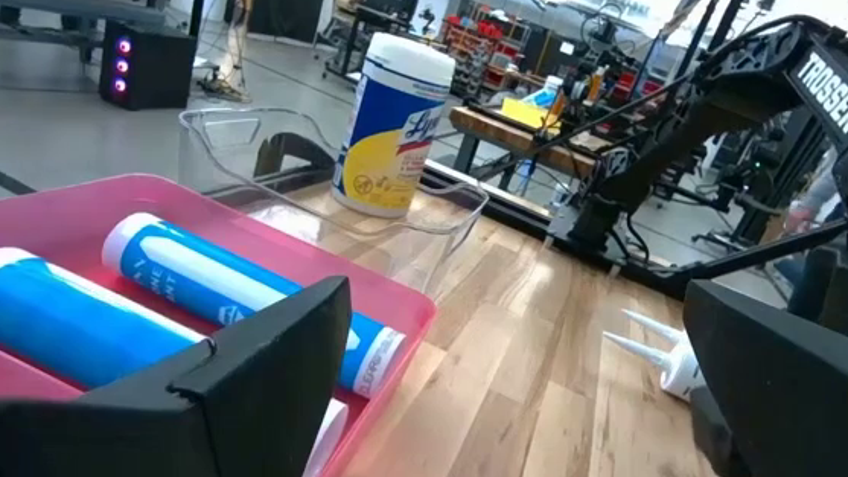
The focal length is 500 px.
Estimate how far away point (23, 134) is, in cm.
219.1
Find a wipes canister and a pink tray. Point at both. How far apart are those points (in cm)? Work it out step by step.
Wipes canister: at (408, 72), depth ~ 58.7 cm
Pink tray: at (57, 223), depth ~ 31.9 cm
Offset across the image ~ 25.9 cm
Depth offset = 58.7 - 31.9 = 26.8 cm
Straight-line distance = sqrt(offset across the image**2 + depth offset**2) = sqrt(25.9**2 + 26.8**2) = 37.3 cm
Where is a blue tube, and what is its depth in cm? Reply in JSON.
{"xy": [73, 326], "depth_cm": 25.0}
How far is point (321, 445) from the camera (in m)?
0.250
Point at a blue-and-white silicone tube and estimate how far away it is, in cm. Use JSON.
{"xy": [204, 278], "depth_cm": 33.0}
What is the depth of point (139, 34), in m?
2.858
